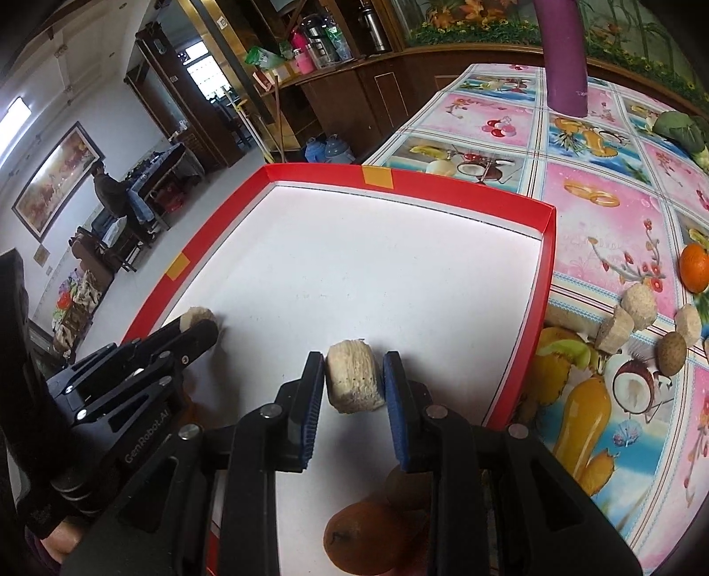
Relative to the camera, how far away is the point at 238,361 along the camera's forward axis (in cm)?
16.0

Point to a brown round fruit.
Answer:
[671,352]

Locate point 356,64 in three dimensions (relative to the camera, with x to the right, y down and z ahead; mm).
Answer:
(29, -1113, 987)

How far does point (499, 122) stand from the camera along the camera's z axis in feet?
0.776

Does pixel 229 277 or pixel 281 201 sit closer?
pixel 229 277

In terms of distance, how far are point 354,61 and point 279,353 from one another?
150.9 cm

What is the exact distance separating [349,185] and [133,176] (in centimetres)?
439.9

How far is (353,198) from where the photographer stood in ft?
0.692

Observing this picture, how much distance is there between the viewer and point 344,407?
0.354ft

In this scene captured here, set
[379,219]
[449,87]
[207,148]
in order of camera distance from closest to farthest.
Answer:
1. [379,219]
2. [449,87]
3. [207,148]

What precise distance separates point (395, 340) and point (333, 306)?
0.043m

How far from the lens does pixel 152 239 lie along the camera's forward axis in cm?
278.0

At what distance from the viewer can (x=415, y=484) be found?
0.275ft

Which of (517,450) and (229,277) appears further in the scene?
(229,277)

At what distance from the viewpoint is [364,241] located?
0.182m

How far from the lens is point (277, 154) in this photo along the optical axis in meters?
2.002

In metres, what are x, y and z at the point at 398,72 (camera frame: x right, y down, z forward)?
(0.231, -1.079, 1.002)

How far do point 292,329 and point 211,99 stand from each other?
4152 mm
